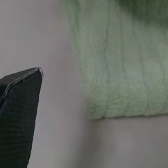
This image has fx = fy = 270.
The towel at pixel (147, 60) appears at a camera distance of 17.9 centimeters.
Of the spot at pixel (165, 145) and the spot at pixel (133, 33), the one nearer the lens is the spot at pixel (165, 145).
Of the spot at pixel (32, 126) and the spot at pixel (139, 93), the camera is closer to the spot at pixel (32, 126).
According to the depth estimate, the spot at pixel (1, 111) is 7.0 centimeters from the camera.
